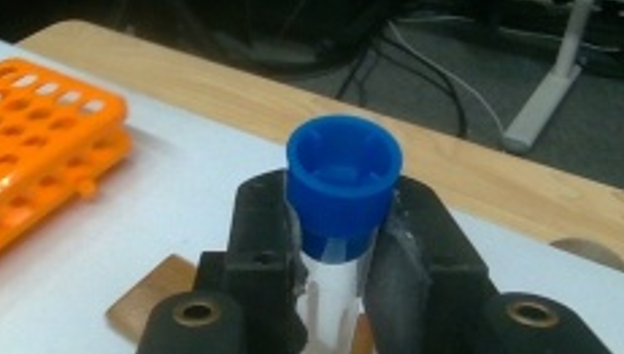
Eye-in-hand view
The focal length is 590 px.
Looking through the camera, the spot at pixel (330, 109) is about nineteen inches away.
The depth of the spot at pixel (598, 104) exceeds that of the spot at pixel (260, 93) by forty-three inches.
Of the spot at pixel (239, 14) and the spot at pixel (20, 174), the one nearer the lens is the spot at pixel (20, 174).
The spot at pixel (611, 320) has a depth from the camera of twelve inches.
From the spot at pixel (20, 174) to the spot at pixel (260, 93) it is nine inches.
The spot at pixel (617, 328) sits twelve inches from the camera.
